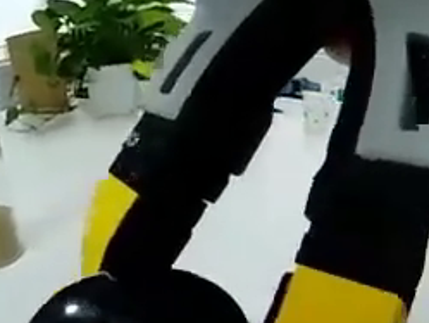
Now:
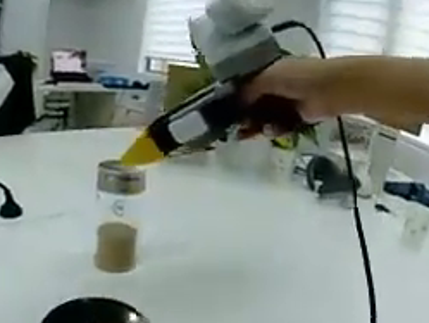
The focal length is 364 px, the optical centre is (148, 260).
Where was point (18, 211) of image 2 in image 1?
out of view
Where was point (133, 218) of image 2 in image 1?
[3, 196]
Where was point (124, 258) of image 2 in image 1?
[7, 245]
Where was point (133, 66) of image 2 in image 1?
out of view
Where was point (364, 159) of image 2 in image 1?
hidden
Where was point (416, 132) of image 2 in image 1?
hidden
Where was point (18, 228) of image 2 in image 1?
out of view
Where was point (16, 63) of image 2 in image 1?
out of view
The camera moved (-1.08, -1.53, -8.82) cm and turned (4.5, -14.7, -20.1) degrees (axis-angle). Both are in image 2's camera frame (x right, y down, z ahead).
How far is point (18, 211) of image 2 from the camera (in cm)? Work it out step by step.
In image 1: out of view, so can't triangulate
Depth ~ 53.4 cm
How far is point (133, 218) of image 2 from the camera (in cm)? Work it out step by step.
In image 1: (3, 196)
Lens distortion: too large to triangulate
Depth ~ 41.8 cm
